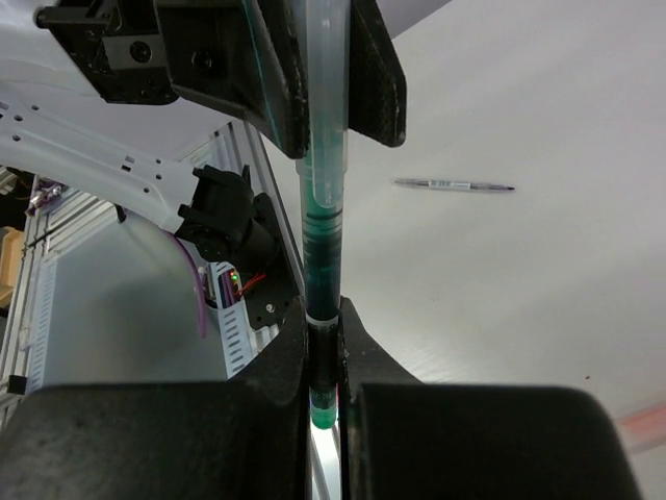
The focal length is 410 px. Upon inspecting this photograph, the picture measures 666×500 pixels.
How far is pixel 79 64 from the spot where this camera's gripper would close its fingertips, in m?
0.206

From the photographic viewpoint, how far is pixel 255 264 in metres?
0.504

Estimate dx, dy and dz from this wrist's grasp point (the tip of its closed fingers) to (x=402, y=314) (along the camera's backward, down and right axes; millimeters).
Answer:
(-279, 45, 77)

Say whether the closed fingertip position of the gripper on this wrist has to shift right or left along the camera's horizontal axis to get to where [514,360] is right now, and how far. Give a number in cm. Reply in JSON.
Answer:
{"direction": "right", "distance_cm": 16.6}

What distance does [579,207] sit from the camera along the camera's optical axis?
0.394m

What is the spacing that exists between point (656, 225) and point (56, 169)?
0.541 meters

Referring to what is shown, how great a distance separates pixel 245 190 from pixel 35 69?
0.768 ft

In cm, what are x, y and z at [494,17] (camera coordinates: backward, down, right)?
(-55.5, -32.2, 22.6)

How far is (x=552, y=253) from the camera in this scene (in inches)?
15.21

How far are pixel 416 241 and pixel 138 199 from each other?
29.4 cm

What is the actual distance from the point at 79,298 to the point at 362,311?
21.02 inches

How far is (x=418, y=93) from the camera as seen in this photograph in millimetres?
556

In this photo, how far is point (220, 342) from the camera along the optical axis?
20.48 inches

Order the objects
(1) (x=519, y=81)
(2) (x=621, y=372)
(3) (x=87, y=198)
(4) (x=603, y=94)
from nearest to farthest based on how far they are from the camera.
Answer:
(2) (x=621, y=372), (4) (x=603, y=94), (1) (x=519, y=81), (3) (x=87, y=198)

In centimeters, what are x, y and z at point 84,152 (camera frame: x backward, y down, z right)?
(-37.6, -9.2, -23.0)

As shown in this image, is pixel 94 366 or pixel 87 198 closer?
pixel 94 366

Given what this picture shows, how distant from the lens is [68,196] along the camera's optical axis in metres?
0.884

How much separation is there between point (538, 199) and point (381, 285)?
18.6 centimetres

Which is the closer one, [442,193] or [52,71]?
[52,71]

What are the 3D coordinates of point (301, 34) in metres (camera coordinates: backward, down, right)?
(-0.075, -0.040, -0.006)

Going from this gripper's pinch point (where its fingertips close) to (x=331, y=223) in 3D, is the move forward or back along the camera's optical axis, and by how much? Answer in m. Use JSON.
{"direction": "back", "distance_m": 0.054}

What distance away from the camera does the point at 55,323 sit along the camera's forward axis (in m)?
0.698

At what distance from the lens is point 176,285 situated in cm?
60.5

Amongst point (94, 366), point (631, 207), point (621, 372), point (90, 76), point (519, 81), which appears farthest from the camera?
point (94, 366)

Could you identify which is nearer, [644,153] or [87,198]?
[644,153]

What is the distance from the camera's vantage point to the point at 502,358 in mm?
366

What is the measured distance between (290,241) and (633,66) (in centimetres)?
43.5
